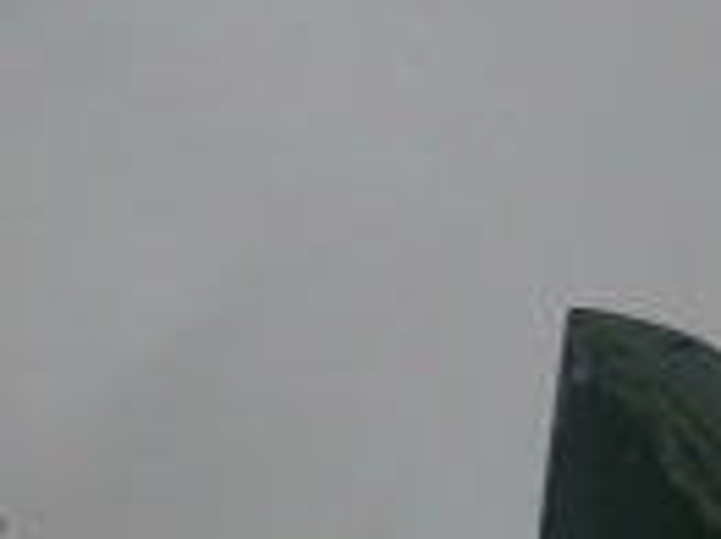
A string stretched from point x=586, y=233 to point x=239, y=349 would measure 7 cm.
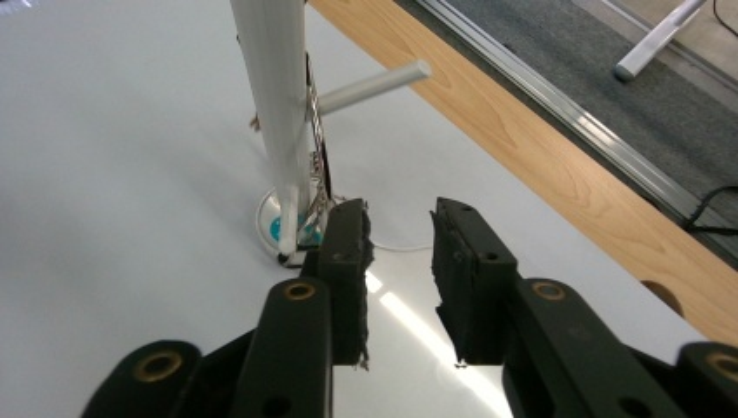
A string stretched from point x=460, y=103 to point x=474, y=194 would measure 11 cm.
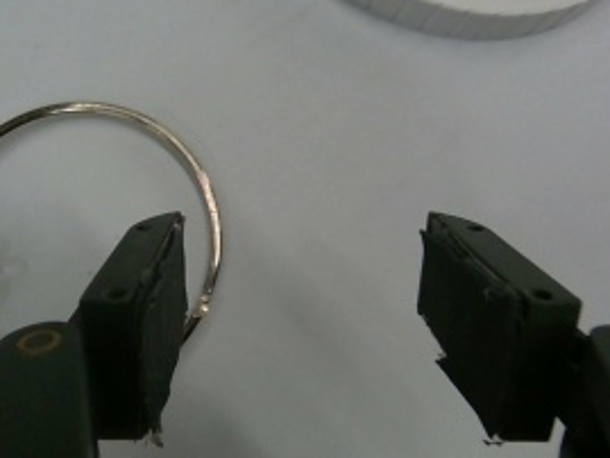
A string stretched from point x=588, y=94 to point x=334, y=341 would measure 13 cm.
